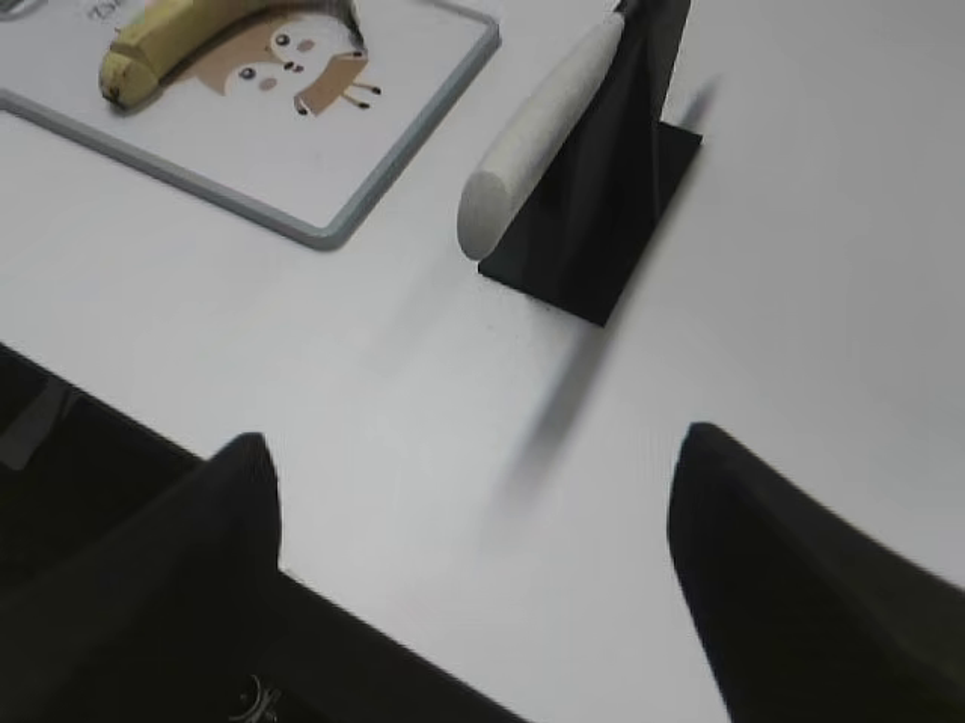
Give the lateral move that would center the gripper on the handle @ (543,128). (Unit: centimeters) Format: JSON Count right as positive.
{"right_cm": 2.7}
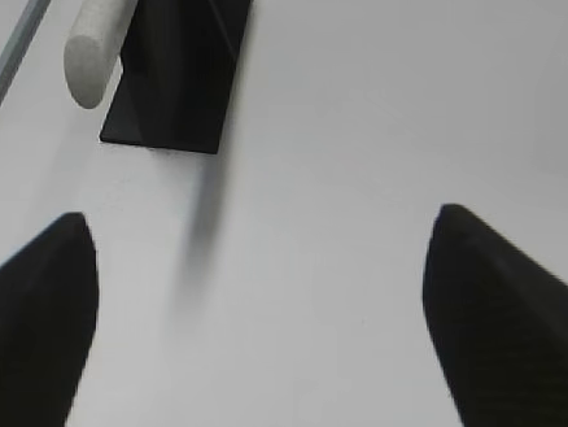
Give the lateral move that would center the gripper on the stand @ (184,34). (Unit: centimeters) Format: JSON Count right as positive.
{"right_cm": -4.6}
